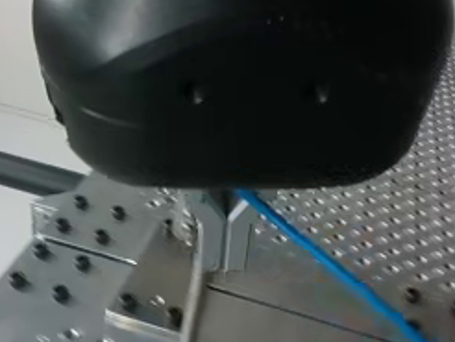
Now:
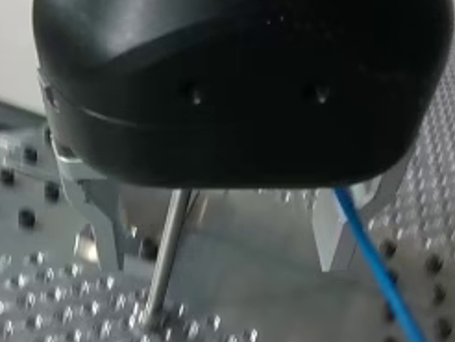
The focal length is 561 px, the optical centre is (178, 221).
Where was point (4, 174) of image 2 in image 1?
[39, 248]
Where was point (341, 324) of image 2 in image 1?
out of view
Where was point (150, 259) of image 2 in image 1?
[176, 327]
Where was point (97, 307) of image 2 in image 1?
out of view
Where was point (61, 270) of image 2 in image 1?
out of view
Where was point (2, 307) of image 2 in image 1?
out of view
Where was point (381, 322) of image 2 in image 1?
out of view
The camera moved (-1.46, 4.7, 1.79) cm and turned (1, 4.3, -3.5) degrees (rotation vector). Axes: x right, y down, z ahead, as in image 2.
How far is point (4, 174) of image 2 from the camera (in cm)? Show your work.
In image 1: (39, 248)
Lens distortion: small
With the camera's turn undone = (39, 248) rotated by (-1, -4.3, 3.5) degrees = (-8, 248)
Shift in y = 248 - 174 = 74 px
Pixels from centre = 248 - 221 = 27 px
Depth = (focal length * move down - pixels from centre * move ahead) / shift = (561 * 4.7 - 27 * 1.79) / 74 = (2636.7 - 48.33) / 74 = 2588.37 / 74 = 35.0 cm
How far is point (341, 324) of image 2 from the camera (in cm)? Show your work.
In image 1: out of view, so can't triangulate
Depth ~ 31.2 cm
